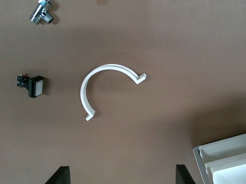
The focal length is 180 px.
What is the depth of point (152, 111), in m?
0.48
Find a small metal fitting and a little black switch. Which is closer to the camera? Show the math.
Small metal fitting: at (43, 11), depth ≈ 37.4 cm
Little black switch: at (32, 86), depth ≈ 43.2 cm
Compare the depths: 37.4 < 43.2
Answer: small metal fitting
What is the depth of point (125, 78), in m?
0.44
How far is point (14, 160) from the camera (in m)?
0.58
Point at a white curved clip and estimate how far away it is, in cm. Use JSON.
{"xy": [84, 91], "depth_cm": 45.5}
